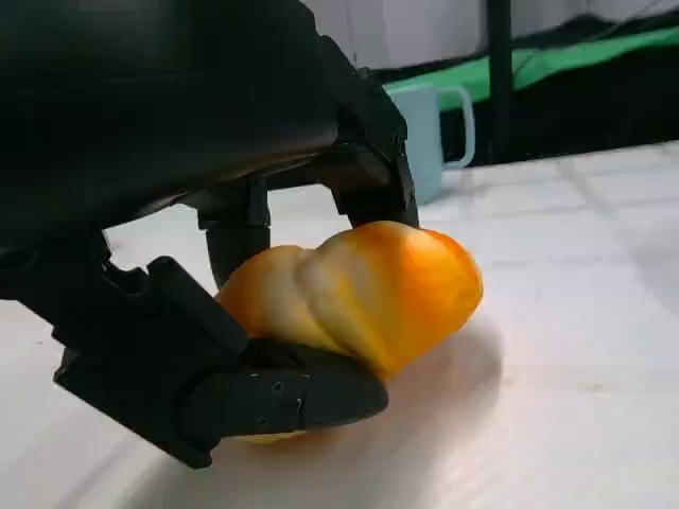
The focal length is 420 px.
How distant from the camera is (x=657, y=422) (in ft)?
0.373

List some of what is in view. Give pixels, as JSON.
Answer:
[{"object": "bread", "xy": [361, 287]}]

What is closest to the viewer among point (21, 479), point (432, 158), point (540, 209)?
point (21, 479)

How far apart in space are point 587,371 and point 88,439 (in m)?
0.183

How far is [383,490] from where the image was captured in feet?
0.369

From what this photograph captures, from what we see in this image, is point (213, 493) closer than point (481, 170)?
Yes

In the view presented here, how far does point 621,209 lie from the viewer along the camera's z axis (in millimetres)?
265

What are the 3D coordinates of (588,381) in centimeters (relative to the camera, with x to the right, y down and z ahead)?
(7.9, 4.1, 13.4)

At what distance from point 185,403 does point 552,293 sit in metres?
0.164

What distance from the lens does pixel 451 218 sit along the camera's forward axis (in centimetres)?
31.5

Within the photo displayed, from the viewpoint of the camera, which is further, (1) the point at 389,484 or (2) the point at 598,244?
(2) the point at 598,244

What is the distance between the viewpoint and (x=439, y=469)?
0.115m

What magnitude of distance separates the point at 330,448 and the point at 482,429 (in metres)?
0.047

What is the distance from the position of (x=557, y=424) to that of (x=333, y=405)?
0.068 meters

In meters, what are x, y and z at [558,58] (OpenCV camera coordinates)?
(0.247, -0.229, 0.478)

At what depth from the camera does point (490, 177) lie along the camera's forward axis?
1.347 feet

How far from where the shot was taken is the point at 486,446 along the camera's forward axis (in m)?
0.118

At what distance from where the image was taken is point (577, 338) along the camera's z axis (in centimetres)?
15.4
